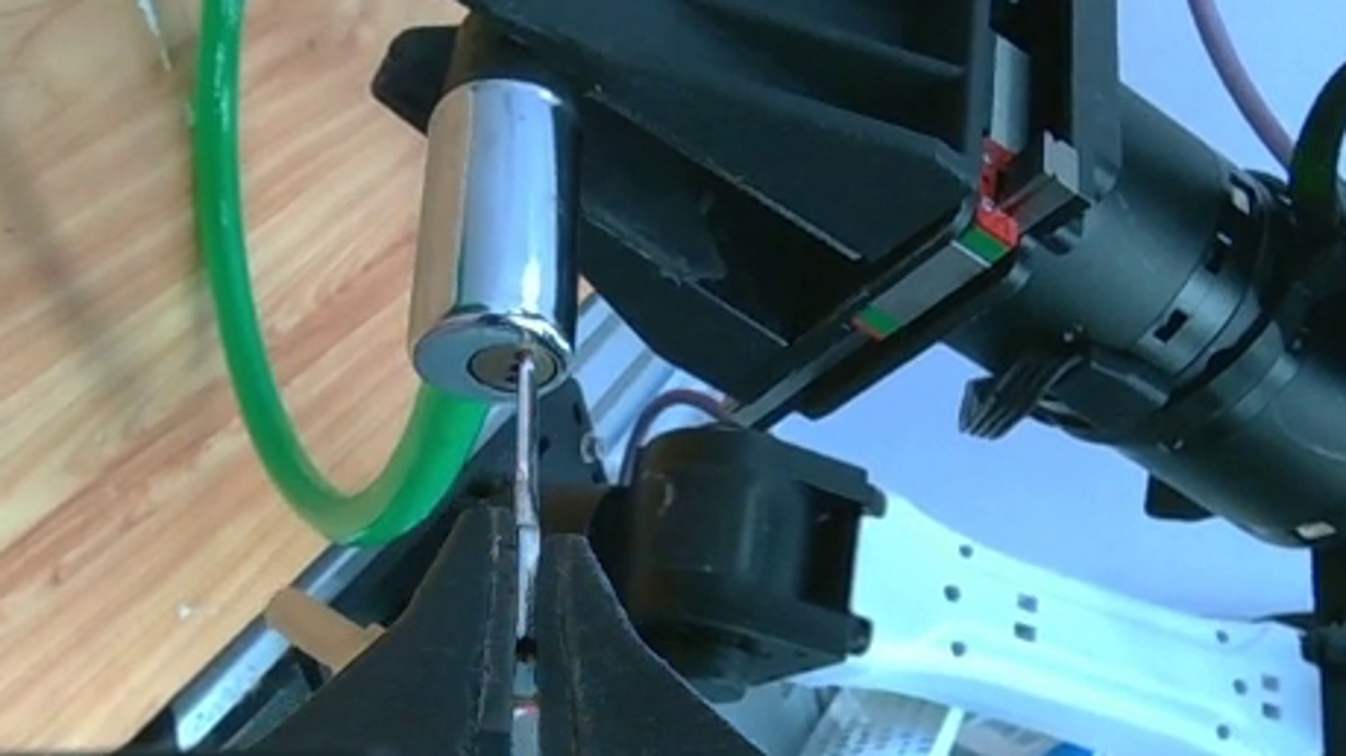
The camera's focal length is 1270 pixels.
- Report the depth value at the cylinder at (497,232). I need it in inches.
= 6.3
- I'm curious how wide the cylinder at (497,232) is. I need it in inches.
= 0.8
